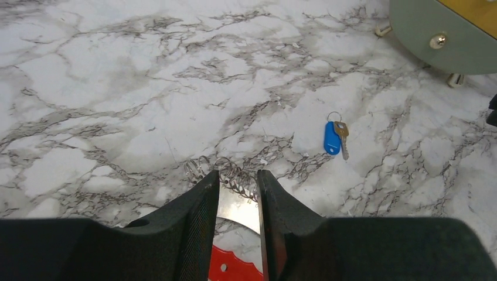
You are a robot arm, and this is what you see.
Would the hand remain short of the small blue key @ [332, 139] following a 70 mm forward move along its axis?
yep
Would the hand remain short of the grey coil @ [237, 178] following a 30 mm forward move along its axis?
yep
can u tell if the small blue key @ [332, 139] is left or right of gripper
right
